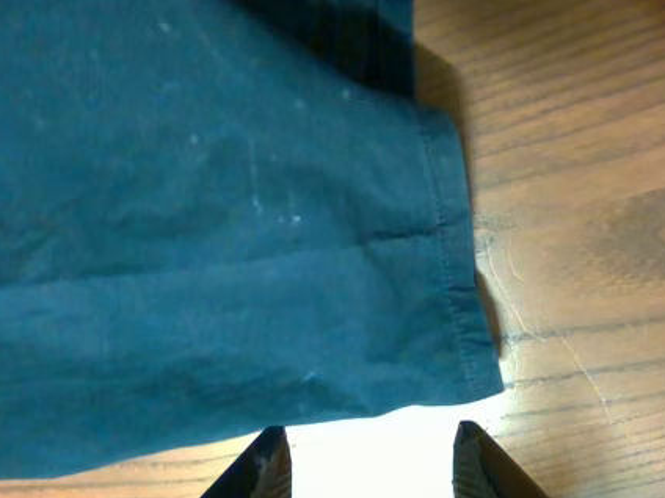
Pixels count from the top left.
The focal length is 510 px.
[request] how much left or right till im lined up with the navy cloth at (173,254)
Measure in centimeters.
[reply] Left: 9 centimeters
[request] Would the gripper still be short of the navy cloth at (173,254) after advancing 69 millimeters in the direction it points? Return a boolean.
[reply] True
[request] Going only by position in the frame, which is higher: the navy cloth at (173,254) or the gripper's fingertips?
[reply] The navy cloth at (173,254)
